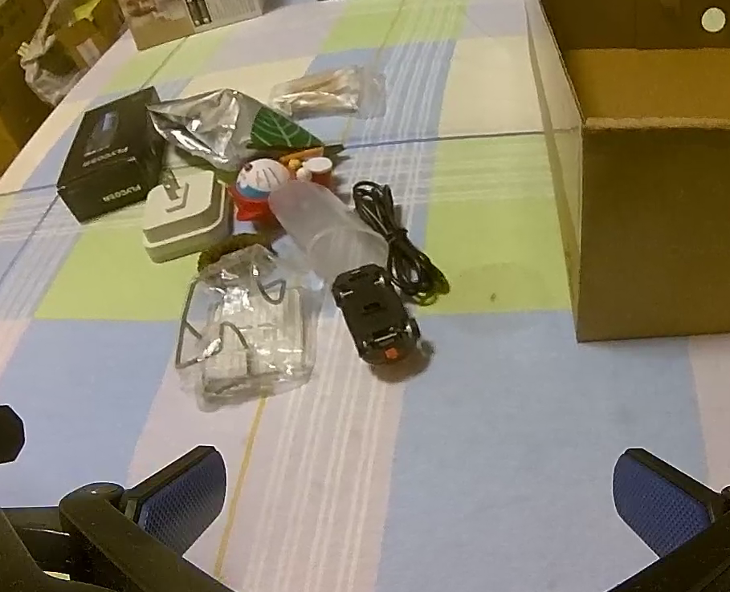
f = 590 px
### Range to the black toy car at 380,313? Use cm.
30.7 centimeters

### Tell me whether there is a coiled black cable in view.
Yes, a coiled black cable is lying among the objects.

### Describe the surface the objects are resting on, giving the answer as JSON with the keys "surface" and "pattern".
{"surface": "cloth-covered table or similar flat surface", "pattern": "pastel checks and stripes"}

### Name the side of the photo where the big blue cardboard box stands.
The big cardboard box is brown rather than blue, and it stands on the right side.

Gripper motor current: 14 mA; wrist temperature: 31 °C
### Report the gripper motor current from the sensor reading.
The gripper motor current is 14 mA.

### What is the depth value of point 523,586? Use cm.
21.8 centimeters

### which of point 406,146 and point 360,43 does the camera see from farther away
Point 360,43

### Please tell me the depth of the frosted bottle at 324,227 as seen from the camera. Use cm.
35.6 centimeters

